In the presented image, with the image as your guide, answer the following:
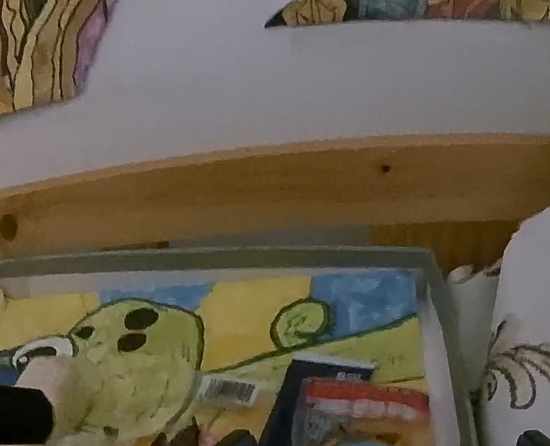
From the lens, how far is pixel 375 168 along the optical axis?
320mm

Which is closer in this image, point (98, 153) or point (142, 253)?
point (142, 253)

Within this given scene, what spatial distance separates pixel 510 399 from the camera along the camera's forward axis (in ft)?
0.593

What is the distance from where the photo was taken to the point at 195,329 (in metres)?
0.320

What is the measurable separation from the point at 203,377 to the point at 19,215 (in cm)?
20.6

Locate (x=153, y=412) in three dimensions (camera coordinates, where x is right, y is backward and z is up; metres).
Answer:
(-0.067, -0.259, -0.096)

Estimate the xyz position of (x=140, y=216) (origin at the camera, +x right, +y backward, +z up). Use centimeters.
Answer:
(-9.4, -35.7, 0.7)

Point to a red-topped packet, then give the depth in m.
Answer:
(367,405), 0.227 m

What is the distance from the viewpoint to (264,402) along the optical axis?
0.252 m

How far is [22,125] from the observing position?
1.403 feet

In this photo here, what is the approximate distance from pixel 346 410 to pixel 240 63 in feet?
0.888

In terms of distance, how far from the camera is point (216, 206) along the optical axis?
0.345 m

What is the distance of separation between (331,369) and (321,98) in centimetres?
20.6

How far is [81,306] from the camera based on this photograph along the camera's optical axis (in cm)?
35.8

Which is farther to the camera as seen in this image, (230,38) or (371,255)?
(230,38)

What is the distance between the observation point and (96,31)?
0.400 meters

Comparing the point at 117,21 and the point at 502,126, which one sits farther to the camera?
the point at 117,21

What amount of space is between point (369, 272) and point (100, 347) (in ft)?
0.589
